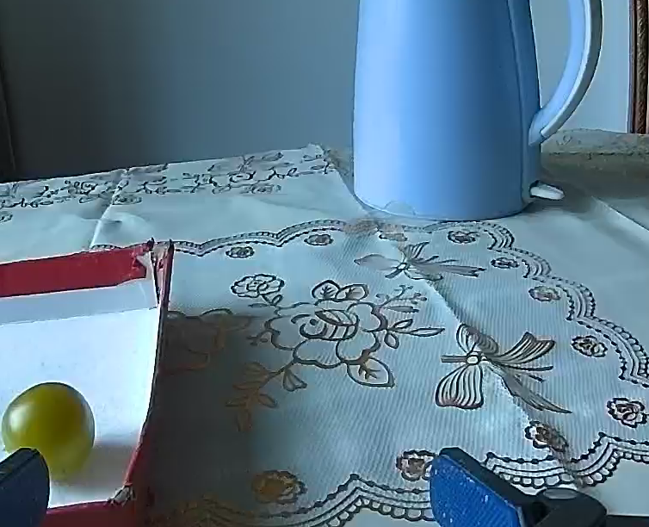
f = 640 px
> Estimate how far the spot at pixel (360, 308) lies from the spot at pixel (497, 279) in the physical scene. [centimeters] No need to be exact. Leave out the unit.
9
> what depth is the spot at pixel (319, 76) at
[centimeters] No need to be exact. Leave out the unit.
115
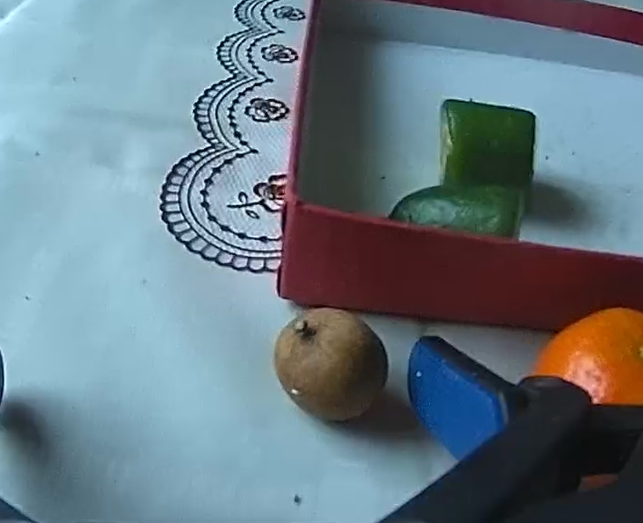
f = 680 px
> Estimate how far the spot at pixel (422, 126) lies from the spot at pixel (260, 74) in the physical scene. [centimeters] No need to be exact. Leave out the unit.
8
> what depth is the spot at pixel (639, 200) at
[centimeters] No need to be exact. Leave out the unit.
24
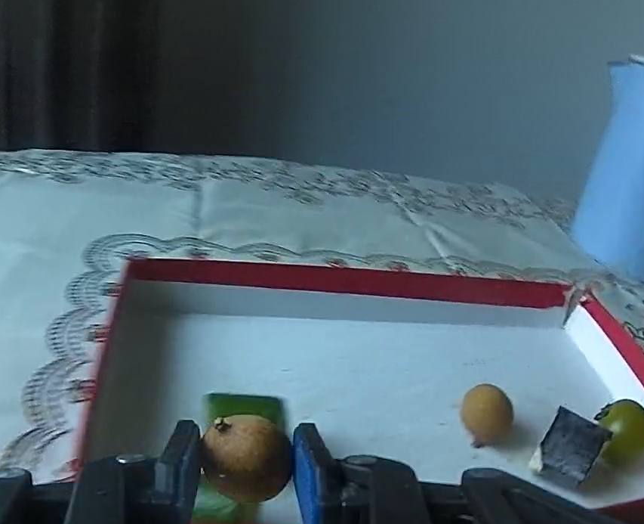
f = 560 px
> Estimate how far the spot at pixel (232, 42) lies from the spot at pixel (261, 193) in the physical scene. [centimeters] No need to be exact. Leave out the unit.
80
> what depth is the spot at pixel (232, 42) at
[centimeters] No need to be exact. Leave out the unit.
120
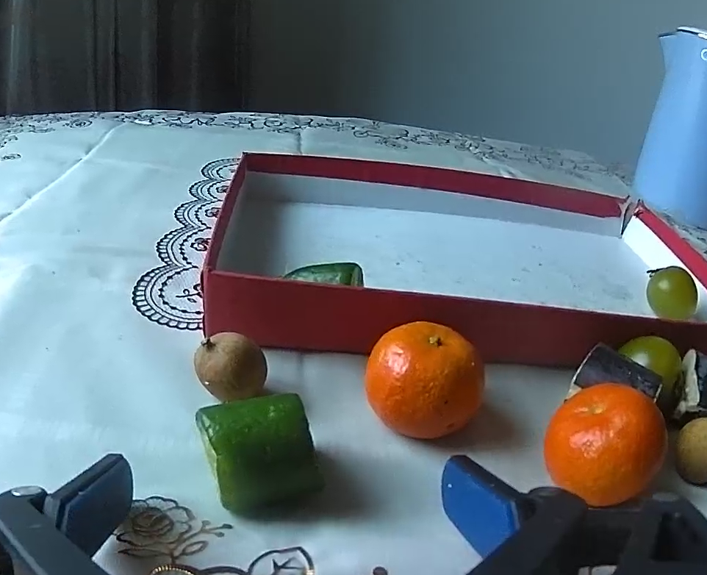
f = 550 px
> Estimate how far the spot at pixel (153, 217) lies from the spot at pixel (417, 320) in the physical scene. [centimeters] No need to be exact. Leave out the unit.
21
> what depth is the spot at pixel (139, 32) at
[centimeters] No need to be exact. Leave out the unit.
92
